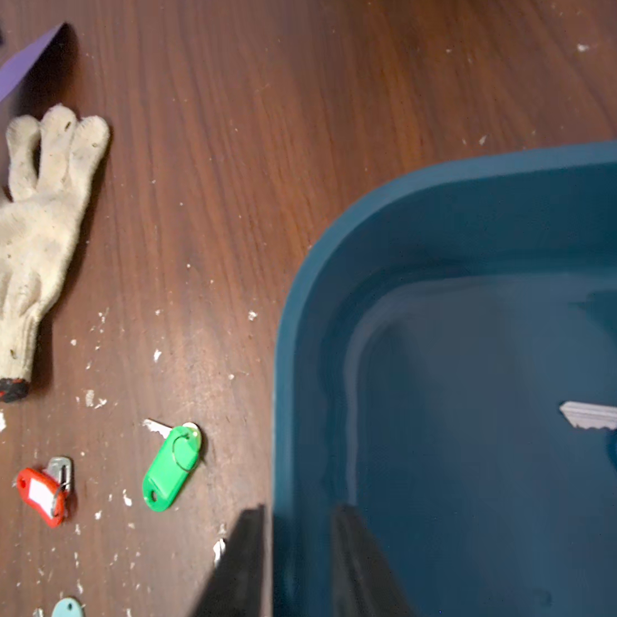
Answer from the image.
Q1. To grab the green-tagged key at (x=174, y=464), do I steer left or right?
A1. Left

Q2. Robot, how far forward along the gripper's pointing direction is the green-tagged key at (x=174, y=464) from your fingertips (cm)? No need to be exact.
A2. 8 cm

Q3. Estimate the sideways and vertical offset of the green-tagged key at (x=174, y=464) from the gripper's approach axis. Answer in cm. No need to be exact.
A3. Left by 6 cm, down by 7 cm

